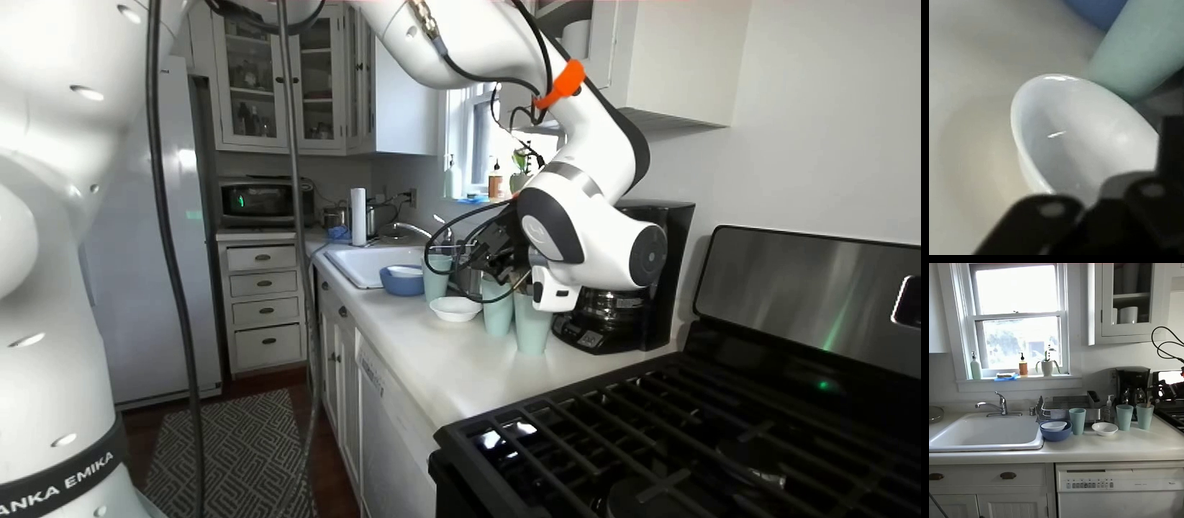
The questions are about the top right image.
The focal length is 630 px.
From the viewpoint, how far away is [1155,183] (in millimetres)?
123

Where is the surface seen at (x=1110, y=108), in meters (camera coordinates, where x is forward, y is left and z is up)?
(0.460, -0.040, 0.014)

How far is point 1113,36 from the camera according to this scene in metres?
0.513

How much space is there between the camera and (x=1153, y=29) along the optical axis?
480mm

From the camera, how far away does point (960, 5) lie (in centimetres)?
49.7

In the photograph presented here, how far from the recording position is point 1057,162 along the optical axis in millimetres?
424

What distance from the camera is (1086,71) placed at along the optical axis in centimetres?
53.9

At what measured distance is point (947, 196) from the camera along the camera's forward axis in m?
0.369

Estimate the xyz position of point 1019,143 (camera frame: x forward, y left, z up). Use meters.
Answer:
(0.375, 0.020, -0.008)

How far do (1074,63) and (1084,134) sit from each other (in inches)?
4.00

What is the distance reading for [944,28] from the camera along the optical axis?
46.8 centimetres

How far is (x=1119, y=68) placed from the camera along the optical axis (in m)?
0.513

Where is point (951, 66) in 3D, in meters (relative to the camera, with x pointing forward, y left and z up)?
(0.444, 0.068, 0.042)
